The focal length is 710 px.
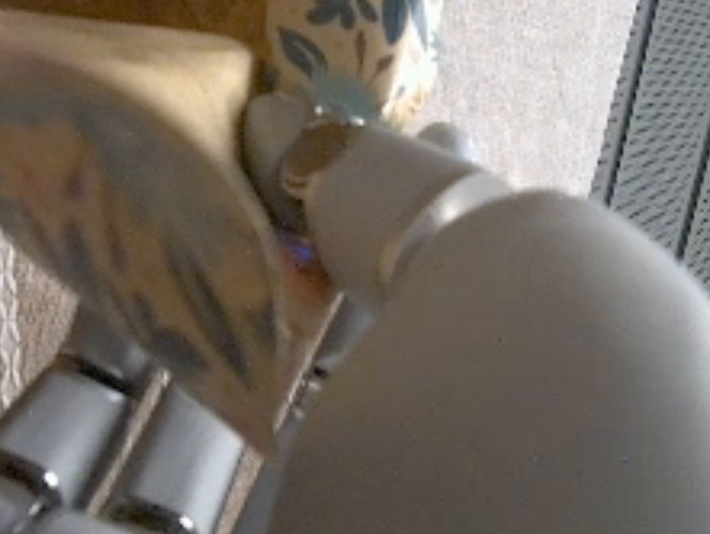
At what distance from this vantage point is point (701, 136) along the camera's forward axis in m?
1.367

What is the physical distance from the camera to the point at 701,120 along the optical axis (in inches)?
54.01

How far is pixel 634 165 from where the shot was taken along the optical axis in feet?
4.835

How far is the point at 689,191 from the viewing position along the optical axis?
137.0cm

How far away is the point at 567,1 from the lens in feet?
2.235
